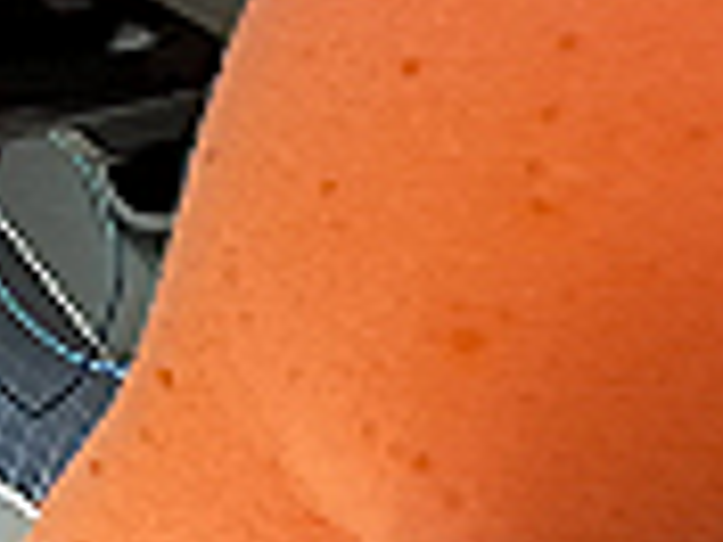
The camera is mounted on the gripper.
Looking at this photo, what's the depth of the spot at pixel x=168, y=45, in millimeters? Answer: The camera is 294 millimeters from the spot at pixel x=168, y=45.
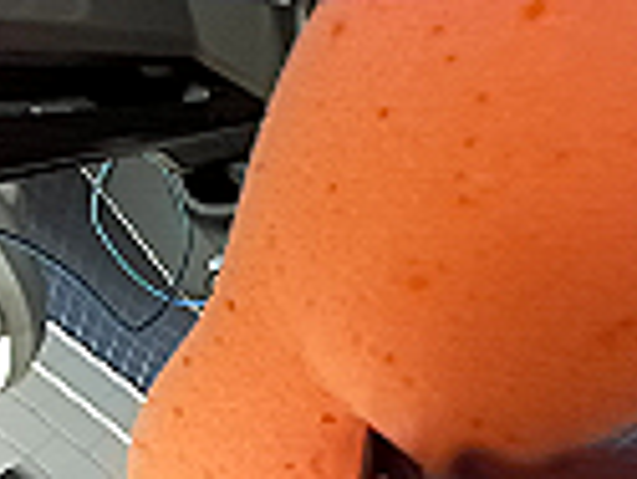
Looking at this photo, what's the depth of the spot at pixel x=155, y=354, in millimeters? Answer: The camera is 999 millimeters from the spot at pixel x=155, y=354.
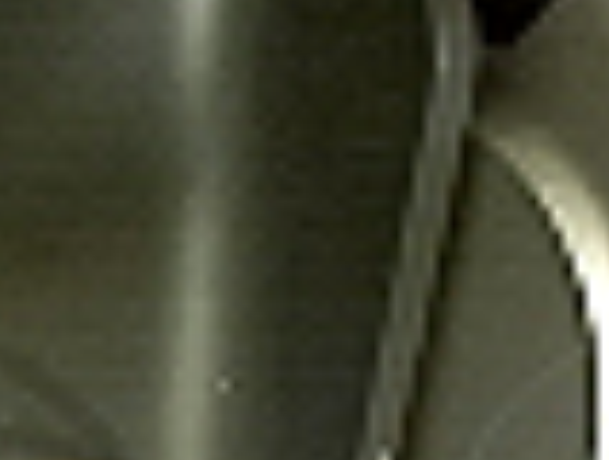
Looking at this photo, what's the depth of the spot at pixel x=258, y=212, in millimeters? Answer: The camera is 219 millimeters from the spot at pixel x=258, y=212.
